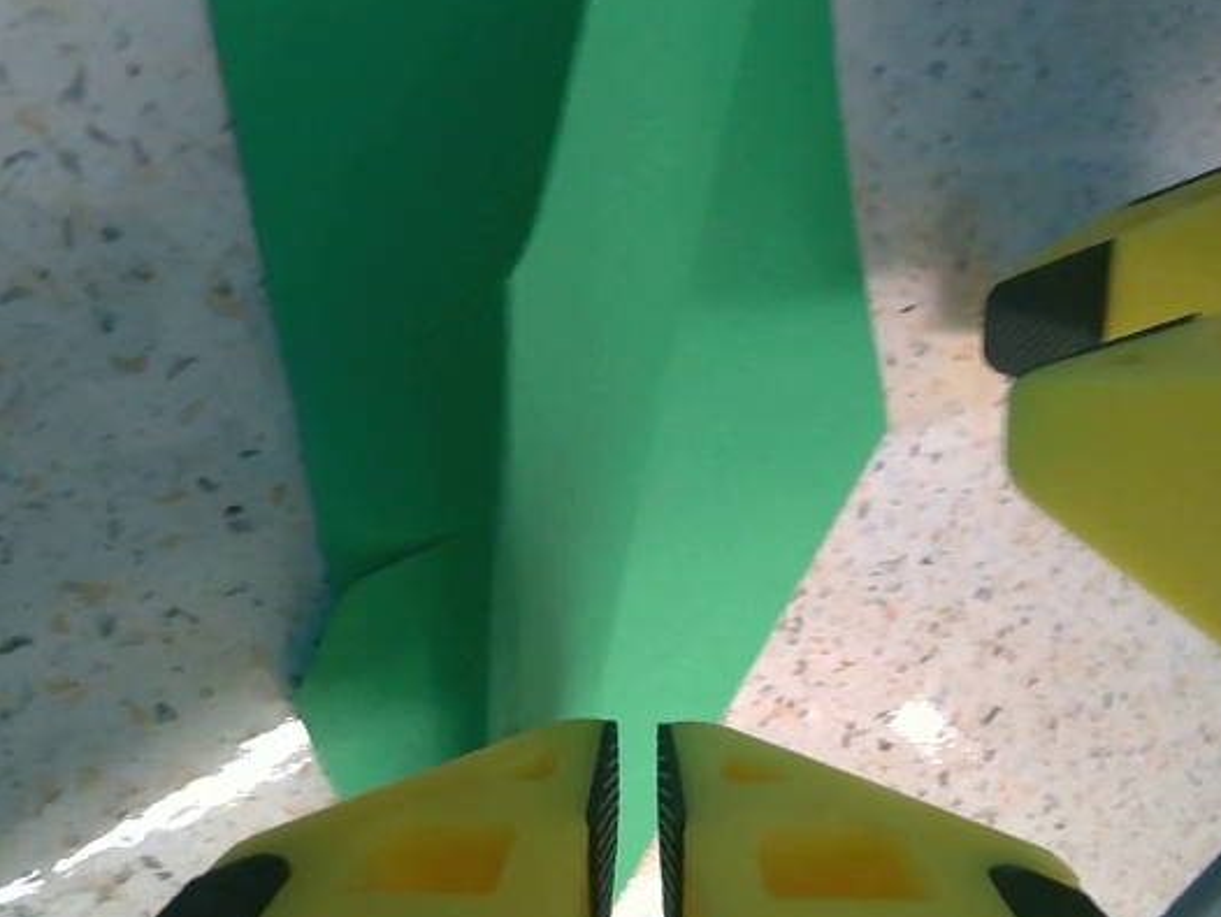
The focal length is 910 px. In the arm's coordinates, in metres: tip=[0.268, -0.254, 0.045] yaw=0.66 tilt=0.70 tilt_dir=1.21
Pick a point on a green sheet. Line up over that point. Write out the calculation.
Green sheet: at (537, 105)
Going straight down, the gripper lands at: (491, 660)
Error right in the image: about 0.008 m
Error up in the image: about 0.072 m
Image right, in the arm's axes = (cos(yaw), sin(yaw)) = (cos(0.66), sin(0.66)) = (0.790, 0.613)
Image up, in the arm's axes = (-sin(yaw), cos(yaw)) = (-0.613, 0.790)
Move = error right * image right + error up * image up = 0.008 * (0.790, 0.613) + 0.072 * (-0.613, 0.790) = (-0.038, 0.062) m
New position = tip + move = (0.268, -0.254) + (-0.038, 0.062) = (0.230, -0.192) m
Distance to move = sqrt((-0.038)^2 + 0.062^2) = 0.073 m
Lined up before moving (within 0.02 m)? 0.073 >= 0.02, so no
